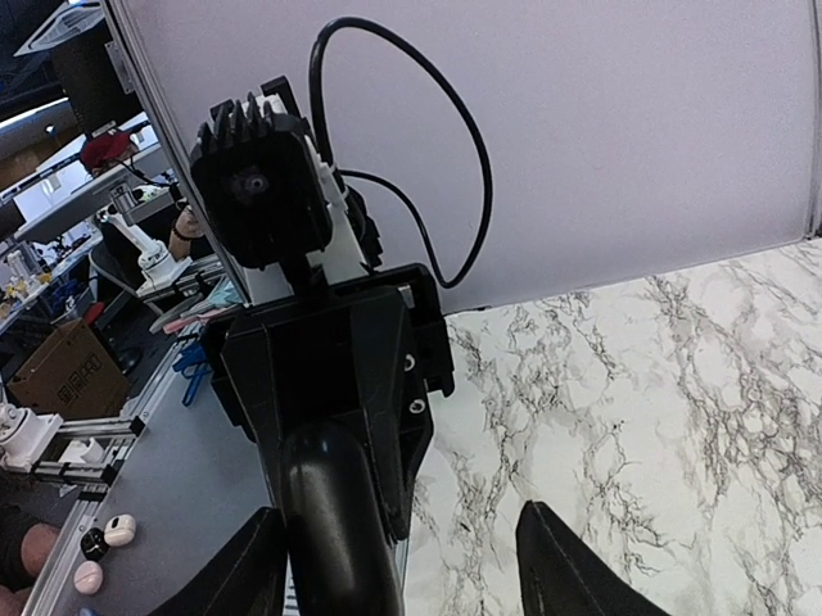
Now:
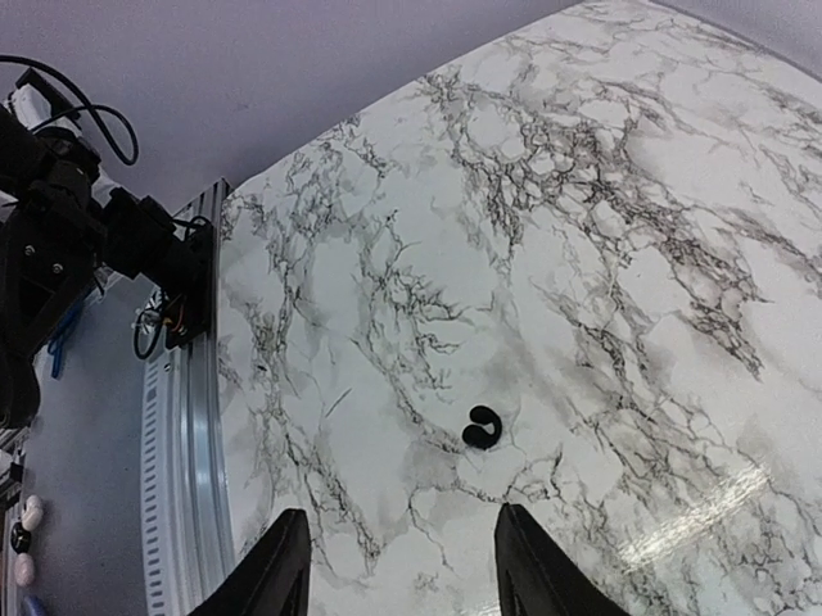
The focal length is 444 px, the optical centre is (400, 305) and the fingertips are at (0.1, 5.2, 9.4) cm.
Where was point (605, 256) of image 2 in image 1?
[785, 526]
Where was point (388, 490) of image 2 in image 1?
out of view
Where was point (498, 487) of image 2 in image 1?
out of view
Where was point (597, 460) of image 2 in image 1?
out of view
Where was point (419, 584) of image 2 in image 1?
out of view
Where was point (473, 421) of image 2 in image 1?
out of view
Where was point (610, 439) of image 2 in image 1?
out of view
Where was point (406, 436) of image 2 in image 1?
out of view
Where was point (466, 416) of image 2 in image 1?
out of view
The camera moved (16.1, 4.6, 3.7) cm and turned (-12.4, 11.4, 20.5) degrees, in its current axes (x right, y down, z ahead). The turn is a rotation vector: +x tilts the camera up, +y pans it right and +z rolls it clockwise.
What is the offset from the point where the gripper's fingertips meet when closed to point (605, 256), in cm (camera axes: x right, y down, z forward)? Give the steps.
In image 1: (785, 526)
Lens distortion: too large to triangulate
Depth by eye ≈ 29.8 cm
Right of the camera ≈ 15.0 cm
Down from the camera ≈ -3.6 cm
Offset = (right, down, depth) − fingertips = (15.0, -3.6, 29.8) − (0.1, 5.2, 9.4) = (14.9, -8.8, 20.4) cm
Is that point where the fingertips would close? no
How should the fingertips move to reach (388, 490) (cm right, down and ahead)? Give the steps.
In image 1: out of view, so can't triangulate
Depth by eye ≈ 27.4 cm
Right of the camera ≈ -0.8 cm
Down from the camera ≈ 12.2 cm
Offset = (right, down, depth) − fingertips = (-0.8, 12.2, 27.4) − (0.1, 5.2, 9.4) = (-0.9, 7.0, 18.0) cm
Is that point where the fingertips would close? no
